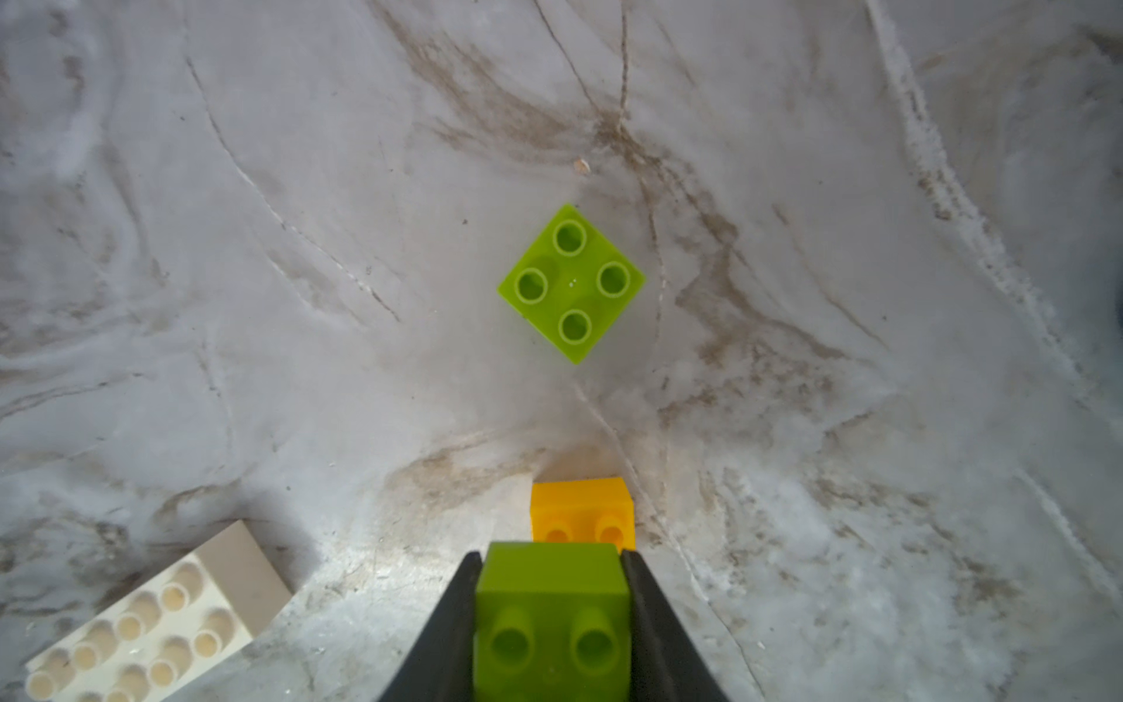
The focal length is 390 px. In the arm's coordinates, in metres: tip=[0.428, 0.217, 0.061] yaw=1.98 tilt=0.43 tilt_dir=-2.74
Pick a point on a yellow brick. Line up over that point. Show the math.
Yellow brick: at (579, 510)
Where the gripper would land: (555, 573)
Error right in the picture ≈ 0.007 m
Error up in the picture ≈ 0.006 m
Picture right, in the arm's axes = (cos(yaw), sin(yaw)) = (cos(1.98), sin(1.98)) = (-0.398, 0.917)
Picture up, in the arm's axes = (-sin(yaw), cos(yaw)) = (-0.917, -0.398)
Move = error right × picture right + error up × picture up = 0.007 × (-0.398, 0.917) + 0.006 × (-0.917, -0.398) = (-0.008, 0.004) m
Goal = tip + move = (0.428, 0.217) + (-0.008, 0.004) = (0.420, 0.221) m
Length of the move = √((-0.008)² + 0.004²) = 0.009 m
Lined up before moving (within 0.02 m)? 0.009 < 0.02, so yes
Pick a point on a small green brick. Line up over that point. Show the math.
Small green brick: at (571, 284)
Where the gripper would land: (555, 573)
Error right in the picture ≈ 0.004 m
Error up in the picture ≈ 0.068 m
Picture right, in the arm's axes = (cos(yaw), sin(yaw)) = (cos(1.98), sin(1.98)) = (-0.398, 0.917)
Picture up, in the arm's axes = (-sin(yaw), cos(yaw)) = (-0.917, -0.398)
Move = error right × picture right + error up × picture up = 0.004 × (-0.398, 0.917) + 0.068 × (-0.917, -0.398) = (-0.064, -0.023) m
Goal = tip + move = (0.428, 0.217) + (-0.064, -0.023) = (0.364, 0.194) m
Length of the move = √((-0.064)² + (-0.023)²) = 0.068 m
Lined up before moving (within 0.02 m)? 0.068 ≥ 0.02, so no
